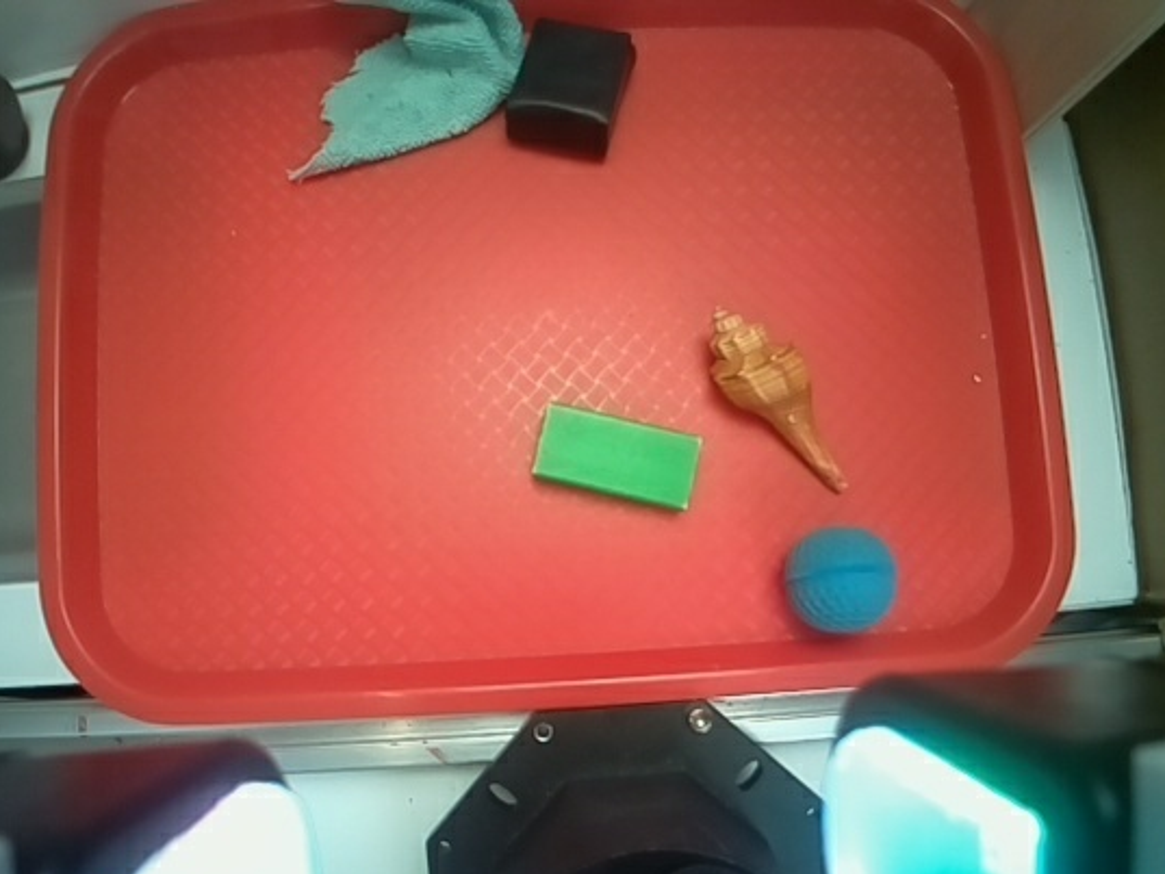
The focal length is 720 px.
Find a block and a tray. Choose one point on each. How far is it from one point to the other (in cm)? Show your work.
Block: pixel (571, 87), depth ≈ 27.2 cm
Tray: pixel (311, 543), depth ≈ 28.0 cm
Offset across the image ≈ 20.5 cm
Depth offset = 28.0 − 27.2 = 0.8 cm
Total distance = √(offset across the image² + depth offset²) = √(20.5² + 0.8²) = 20.5 cm
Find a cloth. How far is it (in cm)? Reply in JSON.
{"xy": [419, 87], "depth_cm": 28.9}
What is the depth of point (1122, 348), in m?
0.290
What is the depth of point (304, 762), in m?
0.276
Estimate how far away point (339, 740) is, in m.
0.277
